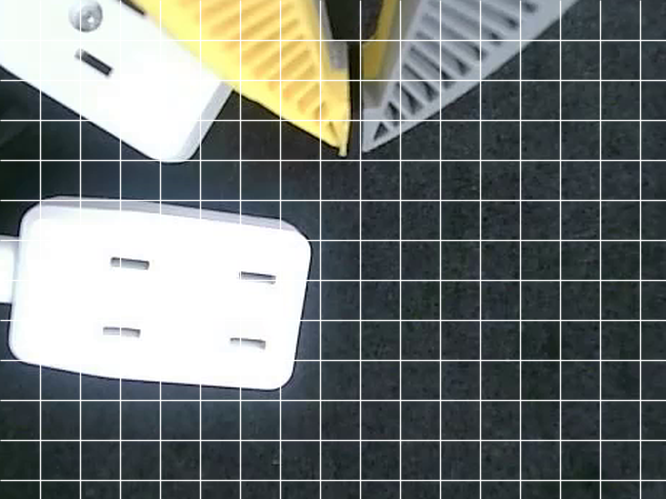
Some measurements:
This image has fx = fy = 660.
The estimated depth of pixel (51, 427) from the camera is fourteen centimetres.
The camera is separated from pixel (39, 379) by fourteen centimetres.
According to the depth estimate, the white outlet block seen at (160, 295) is eleven centimetres from the camera.
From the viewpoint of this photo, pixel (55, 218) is eleven centimetres away.
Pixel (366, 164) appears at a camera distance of fourteen centimetres.
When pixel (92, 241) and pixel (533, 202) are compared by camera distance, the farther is pixel (533, 202).
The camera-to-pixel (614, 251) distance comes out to fourteen centimetres.
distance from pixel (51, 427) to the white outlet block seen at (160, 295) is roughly five centimetres
